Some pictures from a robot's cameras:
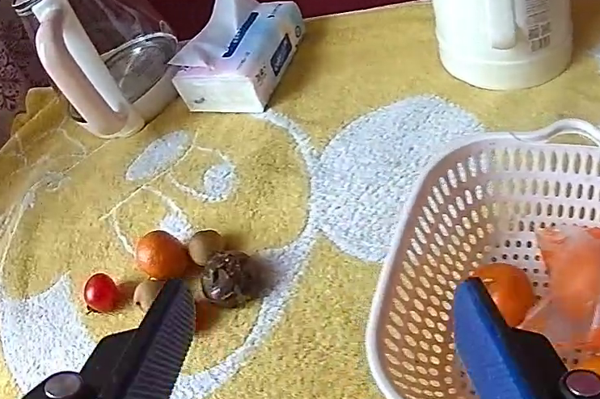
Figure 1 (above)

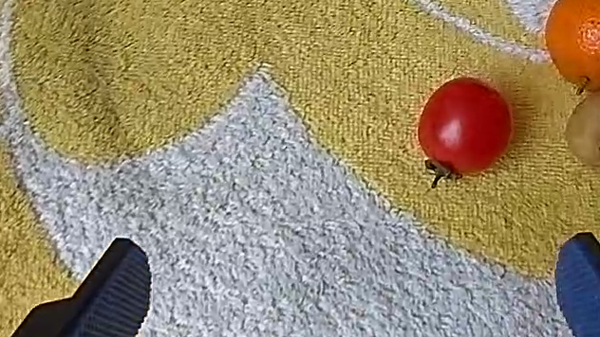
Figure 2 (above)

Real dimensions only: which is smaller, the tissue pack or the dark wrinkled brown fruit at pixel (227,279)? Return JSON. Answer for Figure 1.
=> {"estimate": "dark wrinkled brown fruit"}
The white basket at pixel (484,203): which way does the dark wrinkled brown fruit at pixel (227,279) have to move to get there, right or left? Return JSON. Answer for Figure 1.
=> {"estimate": "right"}
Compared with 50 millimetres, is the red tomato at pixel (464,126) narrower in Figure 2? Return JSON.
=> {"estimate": true}
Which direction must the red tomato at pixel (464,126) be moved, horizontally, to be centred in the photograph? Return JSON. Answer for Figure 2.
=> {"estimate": "left"}
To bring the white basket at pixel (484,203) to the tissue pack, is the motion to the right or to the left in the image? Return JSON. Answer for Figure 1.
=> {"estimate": "left"}
